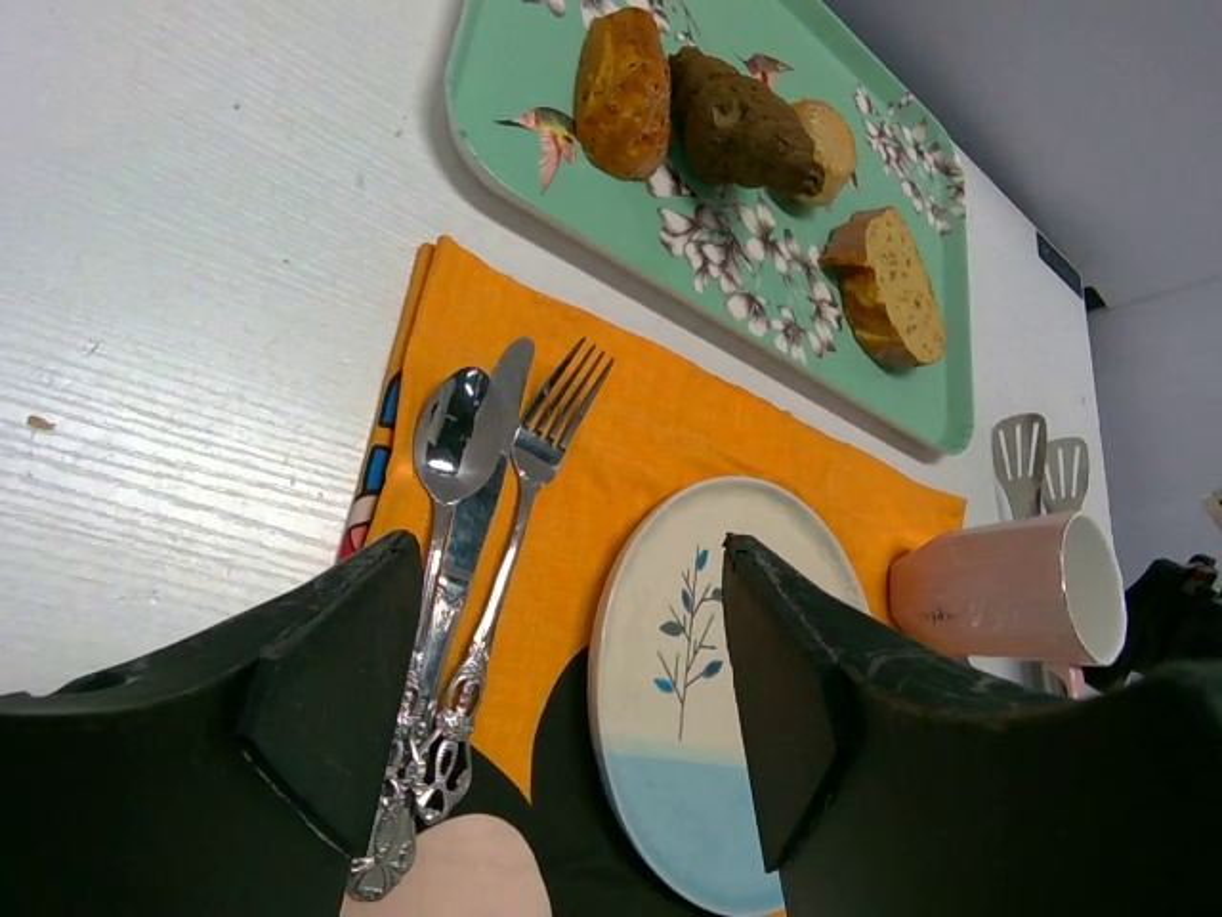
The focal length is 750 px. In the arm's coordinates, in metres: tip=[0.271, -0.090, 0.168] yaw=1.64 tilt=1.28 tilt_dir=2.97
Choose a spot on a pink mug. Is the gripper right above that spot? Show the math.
Pink mug: pixel (1028, 587)
Where the gripper would land: (311, 614)
Gap right in the picture ≈ 0.341 m
Gap up in the picture ≈ 0.031 m
Picture right, in the arm's axes = (cos(yaw), sin(yaw)) = (cos(1.64), sin(1.64)) = (-0.069, 0.998)
Picture up, in the arm's axes = (-sin(yaw), cos(yaw)) = (-0.998, -0.069)
Move = gap right · picture right + gap up · picture up = 0.341 · (-0.069, 0.998) + 0.031 · (-0.998, -0.069) = (-0.054, 0.338) m
Goal = tip + move = (0.271, -0.090) + (-0.054, 0.338) = (0.217, 0.248) m
Length of the move = √((-0.054)² + 0.338²) = 0.342 m
Lined up (within 0.02 m)? 0.342 ≥ 0.02, so no
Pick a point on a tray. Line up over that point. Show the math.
Tray: pixel (732, 249)
Where the gripper would land: (311, 614)
Gap right in the picture ≈ 0.215 m
Gap up in the picture ≈ 0.231 m
Picture right, in the arm's axes = (cos(yaw), sin(yaw)) = (cos(1.64), sin(1.64)) = (-0.069, 0.998)
Picture up, in the arm's axes = (-sin(yaw), cos(yaw)) = (-0.998, -0.069)
Move = gap right · picture right + gap up · picture up = 0.215 · (-0.069, 0.998) + 0.231 · (-0.998, -0.069) = (-0.245, 0.199) m
Goal = tip + move = (0.271, -0.090) + (-0.245, 0.199) = (0.026, 0.109) m
Length of the move = √((-0.245)² + 0.199²) = 0.316 m
Already lined up (within 0.02 m)? 0.316 ≥ 0.02, so no
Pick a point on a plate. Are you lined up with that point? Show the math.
Plate: pixel (663, 711)
Where the gripper would land: (311, 614)
Gap right in the picture ≈ 0.158 m
Gap up in the picture ≈ -0.032 m
Picture right, in the arm's axes = (cos(yaw), sin(yaw)) = (cos(1.64), sin(1.64)) = (-0.069, 0.998)
Picture up, in the arm's axes = (-sin(yaw), cos(yaw)) = (-0.998, -0.069)
Move = gap right · picture right + gap up · picture up = 0.158 · (-0.069, 0.998) + (-0.032) · (-0.998, -0.069) = (0.021, 0.160) m
Goal = tip + move = (0.271, -0.090) + (0.021, 0.160) = (0.292, 0.070) m
Length of the move = √(0.021² + 0.160²) = 0.161 m
Lined up (within 0.02 m)? 0.161 ≥ 0.02, so no
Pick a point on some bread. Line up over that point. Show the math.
Bread: pixel (621, 106)
Where the gripper would land: (311, 614)
Gap right in the picture ≈ 0.108 m
Gap up in the picture ≈ 0.256 m
Picture right, in the arm's axes = (cos(yaw), sin(yaw)) = (cos(1.64), sin(1.64)) = (-0.069, 0.998)
Picture up, in the arm's axes = (-sin(yaw), cos(yaw)) = (-0.998, -0.069)
Move = gap right · picture right + gap up · picture up = 0.108 · (-0.069, 0.998) + 0.256 · (-0.998, -0.069) = (-0.263, 0.090) m
Goal = tip + move = (0.271, -0.090) + (-0.263, 0.090) = (0.008, 0.000) m
Length of the move = √((-0.263)² + 0.090²) = 0.278 m
Already lined up (within 0.02 m)? 0.278 ≥ 0.02, so no
